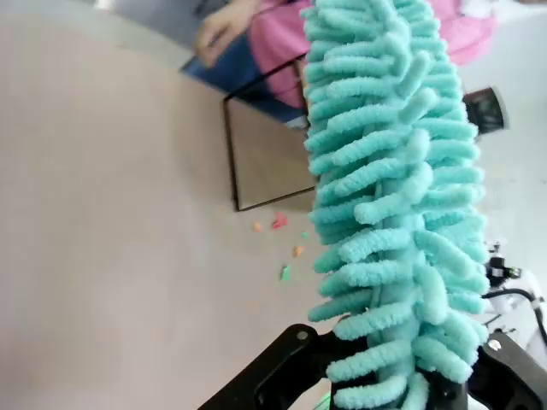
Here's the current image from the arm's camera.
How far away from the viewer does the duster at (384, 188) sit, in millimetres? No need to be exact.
95
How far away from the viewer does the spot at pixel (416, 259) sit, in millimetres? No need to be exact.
88
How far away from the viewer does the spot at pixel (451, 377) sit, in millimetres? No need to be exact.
69
